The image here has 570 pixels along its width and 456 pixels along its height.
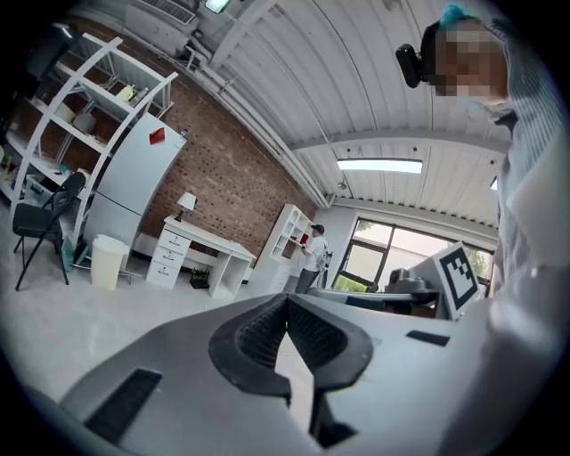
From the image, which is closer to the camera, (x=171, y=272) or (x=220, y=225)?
(x=171, y=272)

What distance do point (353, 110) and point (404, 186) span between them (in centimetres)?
175.5

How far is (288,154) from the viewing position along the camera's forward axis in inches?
89.14

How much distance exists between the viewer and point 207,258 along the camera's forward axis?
185.3 cm

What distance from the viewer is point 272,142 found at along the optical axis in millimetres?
2135

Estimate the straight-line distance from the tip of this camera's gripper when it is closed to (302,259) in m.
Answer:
3.340

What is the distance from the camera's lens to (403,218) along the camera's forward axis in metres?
2.566

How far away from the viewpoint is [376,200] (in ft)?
9.749

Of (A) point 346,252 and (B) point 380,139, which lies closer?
(B) point 380,139

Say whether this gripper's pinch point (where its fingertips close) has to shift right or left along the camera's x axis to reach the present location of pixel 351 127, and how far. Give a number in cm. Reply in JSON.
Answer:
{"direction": "right", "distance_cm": 96.6}

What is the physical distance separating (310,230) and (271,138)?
2.317 metres

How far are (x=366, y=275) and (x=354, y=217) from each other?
58.86 inches

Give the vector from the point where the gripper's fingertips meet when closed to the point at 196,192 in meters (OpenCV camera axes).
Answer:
(-1.317, -0.544, 1.633)

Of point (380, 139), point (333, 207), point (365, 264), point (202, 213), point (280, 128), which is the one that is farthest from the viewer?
point (333, 207)

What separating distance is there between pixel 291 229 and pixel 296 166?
1326 mm

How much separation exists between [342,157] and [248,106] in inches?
70.62

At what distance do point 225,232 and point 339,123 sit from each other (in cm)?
253.2

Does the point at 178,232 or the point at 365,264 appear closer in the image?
the point at 178,232

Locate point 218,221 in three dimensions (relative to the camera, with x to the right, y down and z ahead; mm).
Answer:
(-1096, -80, 2076)

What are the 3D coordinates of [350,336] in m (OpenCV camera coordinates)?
(0.030, 0.050, 0.048)

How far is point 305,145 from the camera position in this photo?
7.438 ft

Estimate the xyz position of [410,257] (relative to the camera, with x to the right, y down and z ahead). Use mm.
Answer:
(2842, 725, 2392)

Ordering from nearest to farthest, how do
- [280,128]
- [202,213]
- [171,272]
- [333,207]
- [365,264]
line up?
[171,272], [202,213], [280,128], [365,264], [333,207]

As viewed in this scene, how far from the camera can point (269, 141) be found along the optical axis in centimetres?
210.7

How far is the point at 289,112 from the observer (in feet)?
5.982

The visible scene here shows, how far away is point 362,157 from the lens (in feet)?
6.623

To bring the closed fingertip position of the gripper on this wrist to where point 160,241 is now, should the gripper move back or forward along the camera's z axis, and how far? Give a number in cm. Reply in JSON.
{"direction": "forward", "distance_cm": 98.0}
